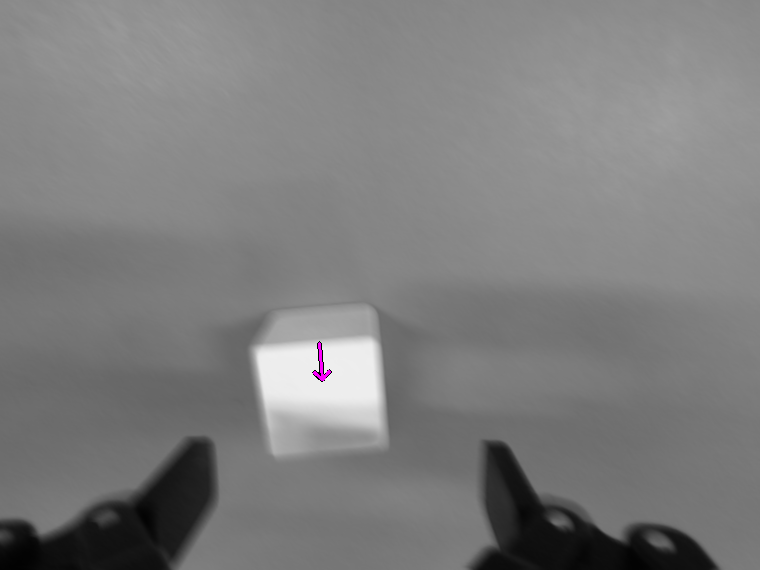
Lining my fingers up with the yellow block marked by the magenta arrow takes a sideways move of 0.014 m left.
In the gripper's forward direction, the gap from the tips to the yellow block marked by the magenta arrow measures 0.027 m.
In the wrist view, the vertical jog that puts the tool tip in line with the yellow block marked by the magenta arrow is 0.019 m up.
